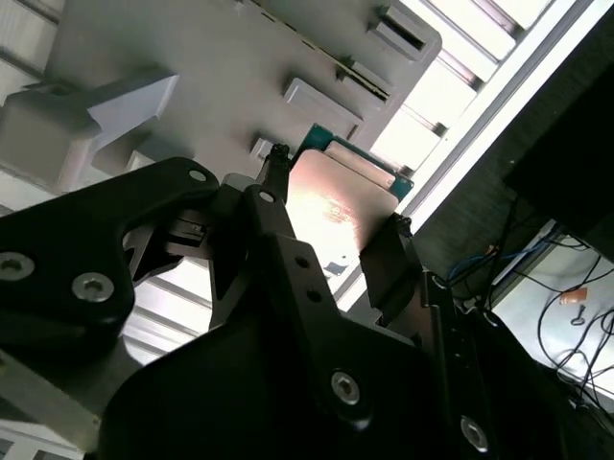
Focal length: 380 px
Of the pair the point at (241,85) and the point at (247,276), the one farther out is the point at (241,85).
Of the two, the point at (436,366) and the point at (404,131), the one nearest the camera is the point at (436,366).
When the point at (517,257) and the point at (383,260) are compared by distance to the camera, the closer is the point at (383,260).
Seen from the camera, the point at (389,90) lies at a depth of 0.242 m.
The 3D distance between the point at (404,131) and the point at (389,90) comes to 0.051 m.
